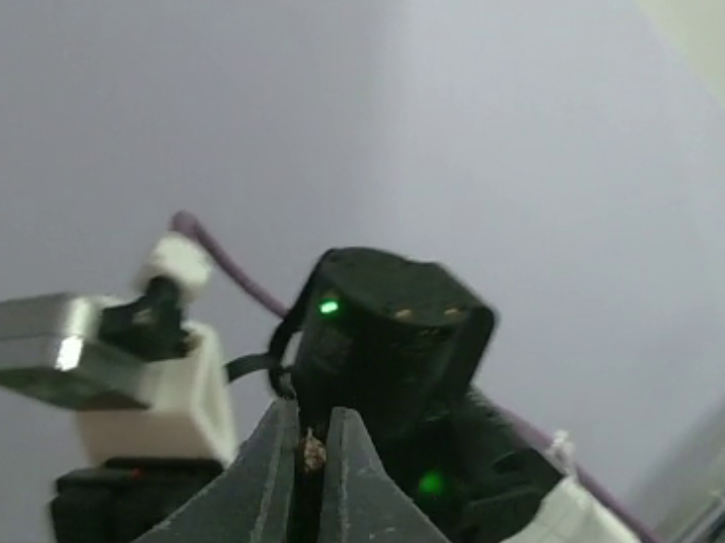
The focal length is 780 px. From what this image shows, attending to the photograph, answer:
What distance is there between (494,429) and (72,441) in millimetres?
585

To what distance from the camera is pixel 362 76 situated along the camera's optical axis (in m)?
0.78

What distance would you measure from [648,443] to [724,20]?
45.8cm

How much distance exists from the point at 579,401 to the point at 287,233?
1.208 feet

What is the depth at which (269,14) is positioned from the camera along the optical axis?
76.6 centimetres

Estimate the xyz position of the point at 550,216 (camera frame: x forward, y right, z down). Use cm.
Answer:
(81.9, 19.7, -5.7)

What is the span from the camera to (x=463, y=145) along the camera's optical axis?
2.628ft

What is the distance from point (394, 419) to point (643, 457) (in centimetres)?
67.7

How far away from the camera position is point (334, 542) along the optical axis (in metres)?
0.08

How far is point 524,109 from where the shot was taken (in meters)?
0.81

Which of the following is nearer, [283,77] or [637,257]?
[283,77]

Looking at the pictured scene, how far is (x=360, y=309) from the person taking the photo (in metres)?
0.26

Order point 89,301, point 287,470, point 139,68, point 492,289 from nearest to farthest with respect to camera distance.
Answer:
point 287,470, point 89,301, point 139,68, point 492,289

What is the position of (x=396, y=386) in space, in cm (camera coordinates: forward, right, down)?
(27.1, 1.2, 4.1)

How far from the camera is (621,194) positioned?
2.710 feet

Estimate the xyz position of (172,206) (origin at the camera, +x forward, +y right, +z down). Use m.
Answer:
(0.774, -0.188, -0.064)

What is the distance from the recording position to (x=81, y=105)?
0.76 m

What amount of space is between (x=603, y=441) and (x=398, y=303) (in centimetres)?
66.6

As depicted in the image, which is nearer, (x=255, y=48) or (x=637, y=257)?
(x=255, y=48)

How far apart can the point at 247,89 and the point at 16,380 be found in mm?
593

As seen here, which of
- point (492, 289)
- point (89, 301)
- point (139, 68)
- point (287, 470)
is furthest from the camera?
point (492, 289)

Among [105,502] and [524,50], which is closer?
[105,502]

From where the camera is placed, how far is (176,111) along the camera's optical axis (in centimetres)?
76.5
